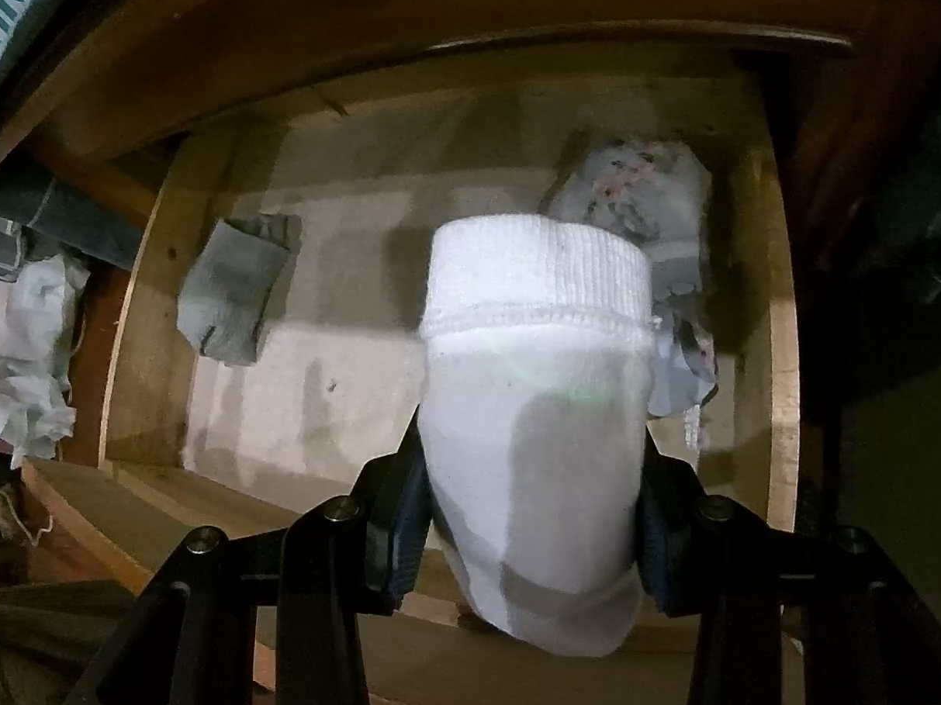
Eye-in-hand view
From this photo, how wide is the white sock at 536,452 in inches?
1.9

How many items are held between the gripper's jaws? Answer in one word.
One

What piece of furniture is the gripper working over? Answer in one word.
Drawer

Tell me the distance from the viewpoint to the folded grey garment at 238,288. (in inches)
10.0

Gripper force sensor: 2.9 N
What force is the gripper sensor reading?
2.9 N

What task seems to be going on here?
Putting away or taking out folded socks

